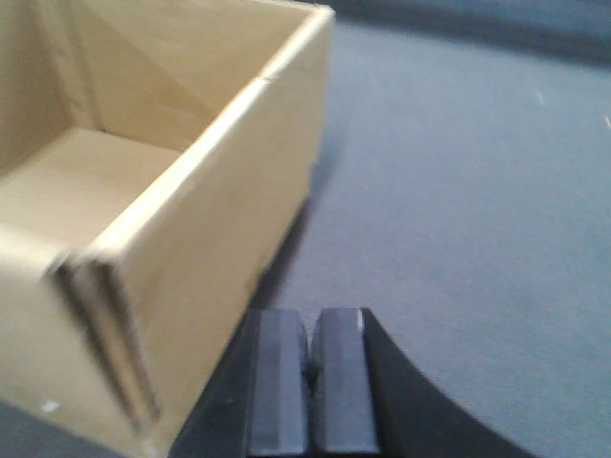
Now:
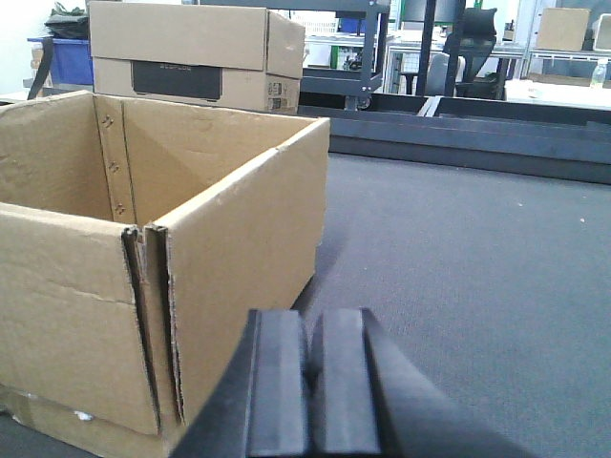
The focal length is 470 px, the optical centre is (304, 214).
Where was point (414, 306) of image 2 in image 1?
[419, 238]
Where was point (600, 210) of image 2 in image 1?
out of view
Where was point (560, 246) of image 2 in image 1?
[583, 159]
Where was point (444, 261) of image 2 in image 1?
[454, 178]
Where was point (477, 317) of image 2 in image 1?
[488, 253]
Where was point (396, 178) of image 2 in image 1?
[403, 60]
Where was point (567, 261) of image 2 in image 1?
[589, 180]
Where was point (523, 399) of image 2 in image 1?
[533, 360]
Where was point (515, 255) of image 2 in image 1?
[532, 170]
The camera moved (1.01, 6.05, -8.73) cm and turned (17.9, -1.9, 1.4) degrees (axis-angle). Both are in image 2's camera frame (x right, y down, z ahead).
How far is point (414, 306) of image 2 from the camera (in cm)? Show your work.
Match in image 1: (419, 238)
Lens distortion: small
Corrected for the turn = (419, 238) rotated by (-17.9, 1.9, -1.4) degrees = (447, 390)
Parallax in y = 390 - 306 = 84 px
Pixels from centre = 390 - 214 = 176 px
Depth = (focal length × move down - pixels from centre × move ahead) / parallax = (470 × 6.05 - 176 × (-8.73)) / 84 = (2843.5 - (-1536.48)) / 84 = 4379.98 / 84 = 52.1 cm
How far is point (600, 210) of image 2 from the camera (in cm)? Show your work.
Match in image 1: out of view, so can't triangulate
Depth ≈ 76.9 cm
